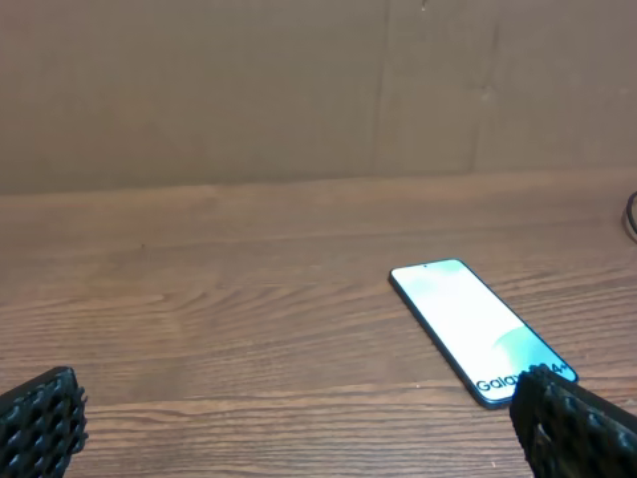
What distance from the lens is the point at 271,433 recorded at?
0.886ft

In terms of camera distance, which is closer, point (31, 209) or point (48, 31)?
point (48, 31)

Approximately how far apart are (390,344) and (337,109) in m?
0.35

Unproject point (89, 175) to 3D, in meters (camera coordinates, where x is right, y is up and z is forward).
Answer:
(-0.325, 0.089, 0.590)

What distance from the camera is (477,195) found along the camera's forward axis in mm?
575

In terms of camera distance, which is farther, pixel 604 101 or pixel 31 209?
pixel 604 101

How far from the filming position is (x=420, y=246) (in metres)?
0.47

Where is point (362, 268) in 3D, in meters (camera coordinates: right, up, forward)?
(0.043, -0.030, 0.430)

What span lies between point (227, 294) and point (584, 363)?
289mm

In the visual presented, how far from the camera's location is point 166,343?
336 mm

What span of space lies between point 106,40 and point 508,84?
520 millimetres

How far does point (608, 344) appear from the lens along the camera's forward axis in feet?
1.13

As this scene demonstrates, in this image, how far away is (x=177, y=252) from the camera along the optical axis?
17.73 inches

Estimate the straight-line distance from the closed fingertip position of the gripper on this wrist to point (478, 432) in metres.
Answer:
0.23

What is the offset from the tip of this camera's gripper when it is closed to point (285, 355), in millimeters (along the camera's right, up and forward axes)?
(-18, -55, 234)

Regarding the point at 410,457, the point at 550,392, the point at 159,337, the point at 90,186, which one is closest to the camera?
the point at 550,392

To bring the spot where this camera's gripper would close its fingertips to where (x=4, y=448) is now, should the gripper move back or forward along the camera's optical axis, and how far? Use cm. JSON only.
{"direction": "back", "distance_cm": 2.6}

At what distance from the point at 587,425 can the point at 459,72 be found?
578mm

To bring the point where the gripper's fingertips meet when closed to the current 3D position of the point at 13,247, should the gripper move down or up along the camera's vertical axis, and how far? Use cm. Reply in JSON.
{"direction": "up", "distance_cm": 2.4}

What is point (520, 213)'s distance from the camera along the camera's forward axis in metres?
0.53

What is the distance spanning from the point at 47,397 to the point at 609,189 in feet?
2.24

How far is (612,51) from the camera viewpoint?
0.59 metres

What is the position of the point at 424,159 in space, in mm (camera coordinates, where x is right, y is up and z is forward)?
(150, 113, 631)

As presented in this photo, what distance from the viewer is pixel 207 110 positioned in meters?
0.56

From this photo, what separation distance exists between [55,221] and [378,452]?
0.46 m

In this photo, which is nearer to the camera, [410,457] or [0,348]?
[410,457]

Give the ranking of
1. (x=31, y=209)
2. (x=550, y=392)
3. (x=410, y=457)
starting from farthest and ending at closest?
(x=31, y=209)
(x=410, y=457)
(x=550, y=392)
